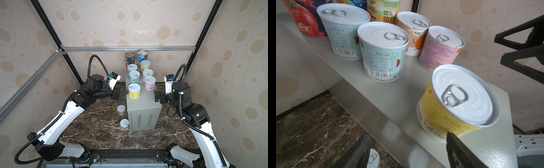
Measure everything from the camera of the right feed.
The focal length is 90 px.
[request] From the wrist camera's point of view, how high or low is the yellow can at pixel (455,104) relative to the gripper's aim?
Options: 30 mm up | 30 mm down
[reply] 30 mm up
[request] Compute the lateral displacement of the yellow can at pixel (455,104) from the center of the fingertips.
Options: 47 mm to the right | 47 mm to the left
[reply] 47 mm to the right
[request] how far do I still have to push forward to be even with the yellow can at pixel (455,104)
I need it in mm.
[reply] 11 mm
